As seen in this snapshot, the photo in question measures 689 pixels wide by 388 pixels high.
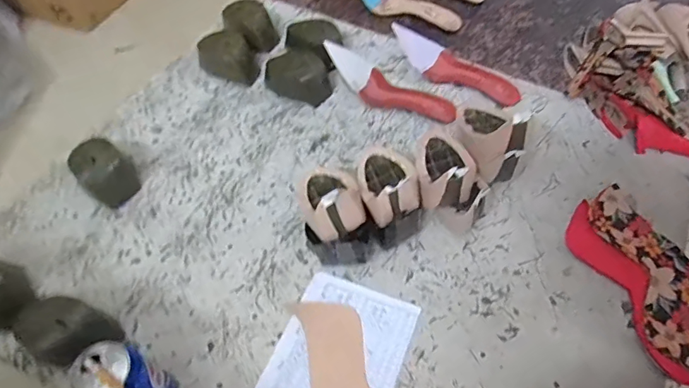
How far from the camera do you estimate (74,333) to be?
56.8cm

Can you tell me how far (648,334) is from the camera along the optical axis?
21.33 inches

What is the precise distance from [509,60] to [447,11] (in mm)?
168

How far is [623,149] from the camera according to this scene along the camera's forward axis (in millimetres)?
709

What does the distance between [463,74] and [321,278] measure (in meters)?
0.449

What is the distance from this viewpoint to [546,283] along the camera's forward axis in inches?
23.53

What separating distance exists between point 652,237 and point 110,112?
2.842 ft

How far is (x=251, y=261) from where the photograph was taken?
0.658m

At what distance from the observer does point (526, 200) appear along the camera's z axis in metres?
0.676

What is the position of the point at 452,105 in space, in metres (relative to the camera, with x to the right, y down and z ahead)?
(0.182, -0.147, 0.776)

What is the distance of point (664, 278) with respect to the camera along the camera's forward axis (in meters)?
0.579

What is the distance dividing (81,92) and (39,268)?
1.072 ft

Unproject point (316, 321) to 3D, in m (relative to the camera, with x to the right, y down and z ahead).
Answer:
(-0.032, 0.157, 0.588)

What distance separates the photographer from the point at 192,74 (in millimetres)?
891

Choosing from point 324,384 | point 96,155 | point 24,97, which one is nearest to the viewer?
point 324,384

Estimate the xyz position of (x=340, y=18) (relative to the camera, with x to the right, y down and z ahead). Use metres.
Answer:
(-0.004, -0.355, 0.979)

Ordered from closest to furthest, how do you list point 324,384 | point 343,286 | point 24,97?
point 324,384, point 343,286, point 24,97

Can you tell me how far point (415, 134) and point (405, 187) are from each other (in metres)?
0.198

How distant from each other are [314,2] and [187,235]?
0.545 metres

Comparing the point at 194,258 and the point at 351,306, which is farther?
the point at 194,258

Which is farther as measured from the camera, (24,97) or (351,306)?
(24,97)

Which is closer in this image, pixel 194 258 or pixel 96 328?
pixel 96 328

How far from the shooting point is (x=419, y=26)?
3.058ft
